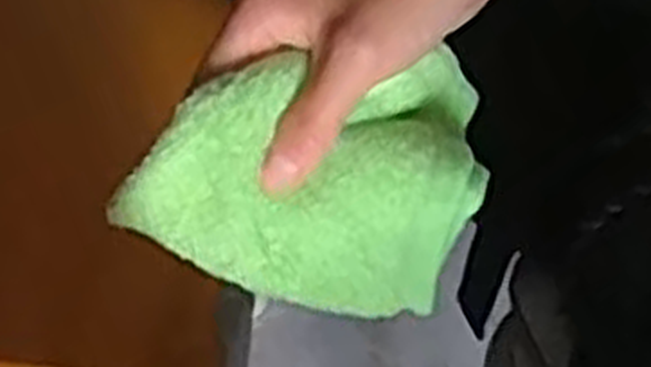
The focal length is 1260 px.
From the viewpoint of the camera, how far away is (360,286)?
0.465 m

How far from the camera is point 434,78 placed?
495 millimetres

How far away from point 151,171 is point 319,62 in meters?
0.070

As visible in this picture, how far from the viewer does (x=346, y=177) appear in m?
0.459

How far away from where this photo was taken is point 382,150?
464mm

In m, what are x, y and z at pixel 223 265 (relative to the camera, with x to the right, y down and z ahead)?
(-0.037, 0.030, 0.457)

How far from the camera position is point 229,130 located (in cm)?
44.0

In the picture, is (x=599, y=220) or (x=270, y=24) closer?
(x=270, y=24)

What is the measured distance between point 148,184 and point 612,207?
0.588ft

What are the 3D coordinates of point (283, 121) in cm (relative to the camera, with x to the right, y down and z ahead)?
(-1.5, -2.2, 44.5)

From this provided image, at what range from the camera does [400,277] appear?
46.8cm

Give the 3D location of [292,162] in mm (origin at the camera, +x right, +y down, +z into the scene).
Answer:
(-12, -7, 449)

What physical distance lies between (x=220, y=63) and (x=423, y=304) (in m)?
0.118

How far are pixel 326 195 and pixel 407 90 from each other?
2.21 inches

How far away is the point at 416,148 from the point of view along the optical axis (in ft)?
1.533

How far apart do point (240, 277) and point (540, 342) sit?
195 millimetres

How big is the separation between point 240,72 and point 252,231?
56mm

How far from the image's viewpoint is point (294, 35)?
1.472ft

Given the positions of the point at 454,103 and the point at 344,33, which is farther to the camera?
the point at 454,103

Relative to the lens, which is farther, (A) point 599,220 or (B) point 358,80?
(A) point 599,220

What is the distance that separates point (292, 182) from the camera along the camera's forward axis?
0.453 metres
